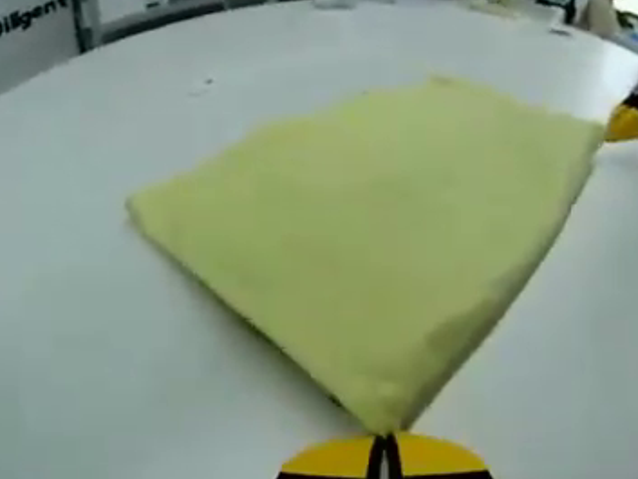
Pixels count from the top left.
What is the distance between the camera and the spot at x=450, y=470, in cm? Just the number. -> 7.5
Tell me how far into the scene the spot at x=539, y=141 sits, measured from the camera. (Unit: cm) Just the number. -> 30.1
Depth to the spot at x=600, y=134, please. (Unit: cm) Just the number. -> 32.9
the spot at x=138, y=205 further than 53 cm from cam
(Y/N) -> N
